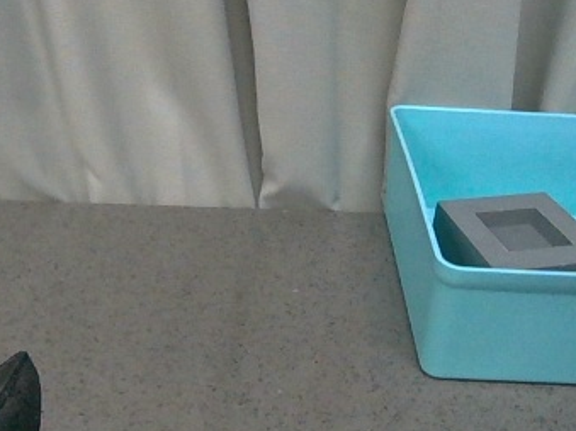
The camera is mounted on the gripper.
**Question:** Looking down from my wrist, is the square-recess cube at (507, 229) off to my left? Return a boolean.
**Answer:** False

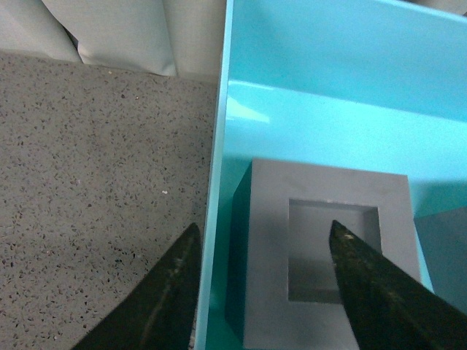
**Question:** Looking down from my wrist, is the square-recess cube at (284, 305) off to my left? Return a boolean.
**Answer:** False

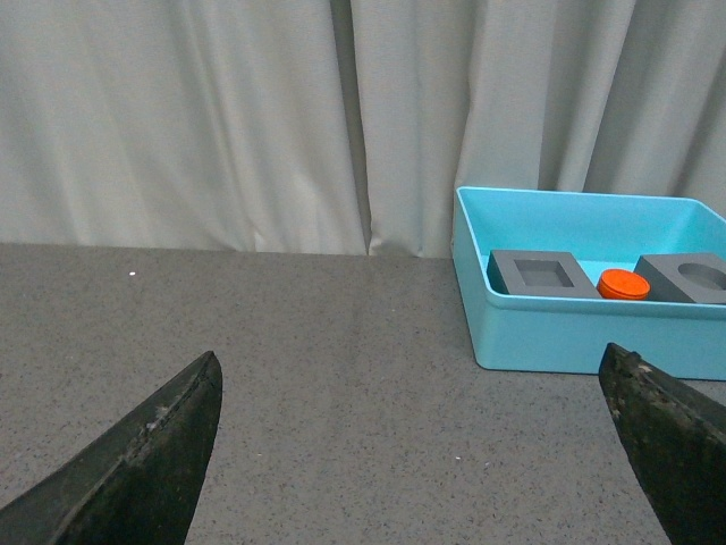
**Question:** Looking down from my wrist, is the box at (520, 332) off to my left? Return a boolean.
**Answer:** False

